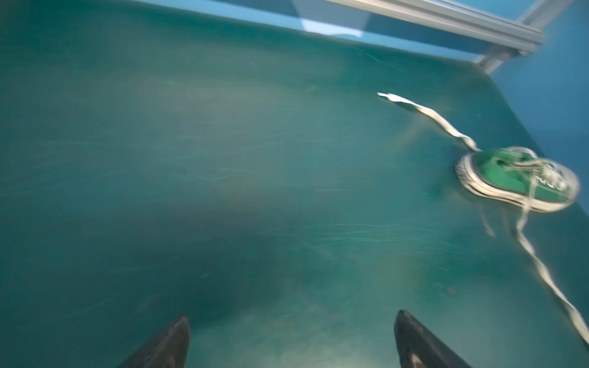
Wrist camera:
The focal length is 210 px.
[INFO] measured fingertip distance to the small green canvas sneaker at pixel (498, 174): 37.9 cm
